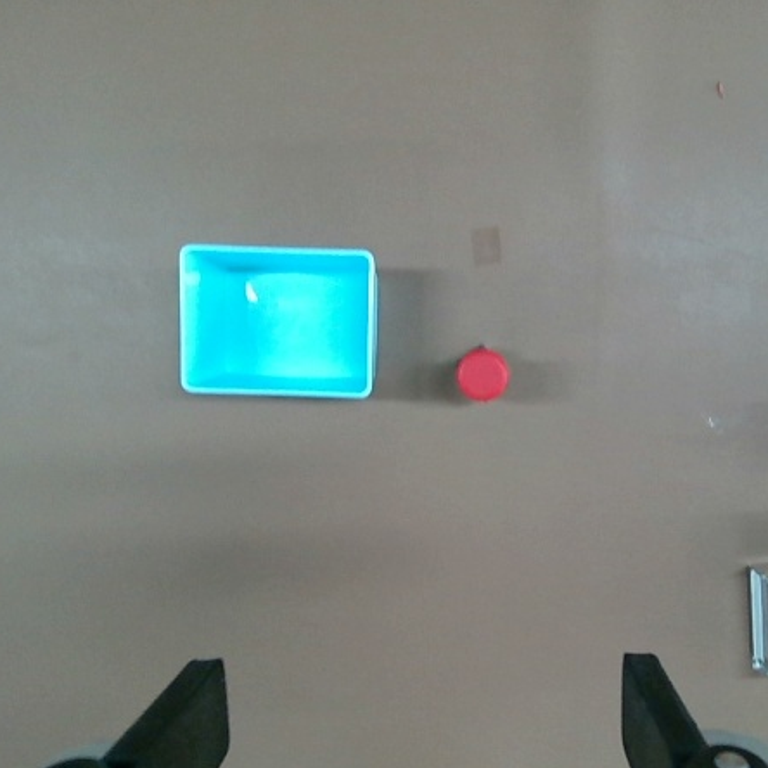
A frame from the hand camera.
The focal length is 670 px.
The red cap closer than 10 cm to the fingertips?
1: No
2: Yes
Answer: 1
